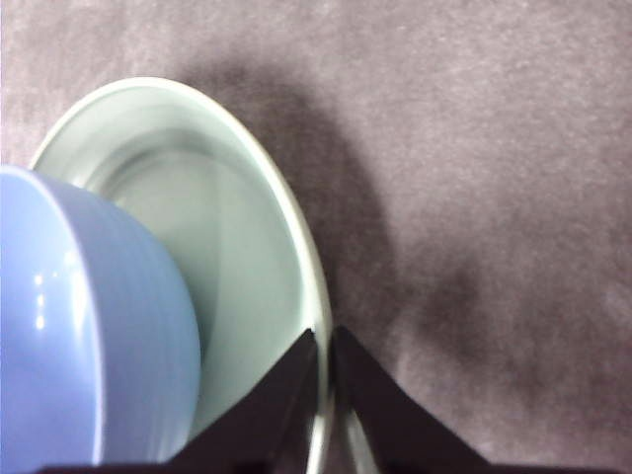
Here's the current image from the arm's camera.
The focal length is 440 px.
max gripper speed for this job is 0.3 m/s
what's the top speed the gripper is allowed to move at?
the gripper can move at up to 0.3 m/s.

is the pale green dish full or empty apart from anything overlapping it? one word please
empty

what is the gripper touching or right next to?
the rim of the pale green dish

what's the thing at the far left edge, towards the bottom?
a blue bowl or cup

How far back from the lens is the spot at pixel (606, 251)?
Looks like 10.5 cm.

